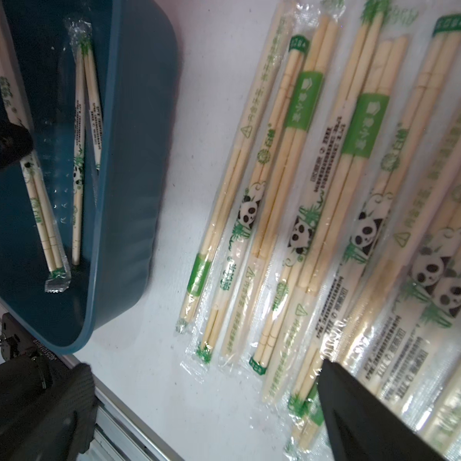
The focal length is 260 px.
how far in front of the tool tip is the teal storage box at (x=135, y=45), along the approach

Still 10.1 centimeters.

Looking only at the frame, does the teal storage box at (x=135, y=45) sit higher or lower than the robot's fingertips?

In the frame, the teal storage box at (x=135, y=45) appears higher than the robot's fingertips.

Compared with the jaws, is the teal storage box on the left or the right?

Left.

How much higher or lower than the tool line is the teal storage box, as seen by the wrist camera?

It's 10.8 centimeters up.

